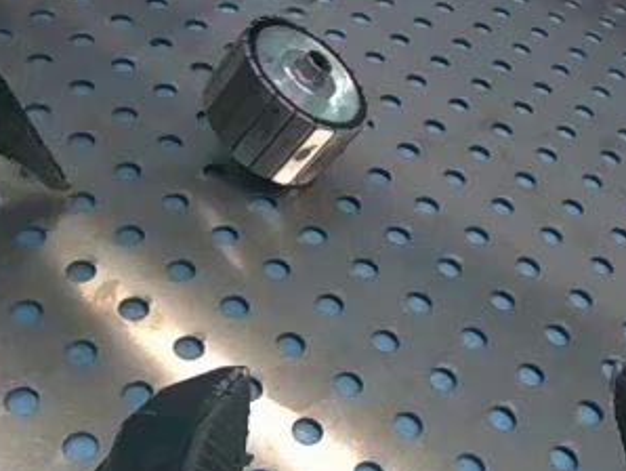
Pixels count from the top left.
The physical width of the metal roller @ x=284, y=99 comes out to thirty-eight millimetres.
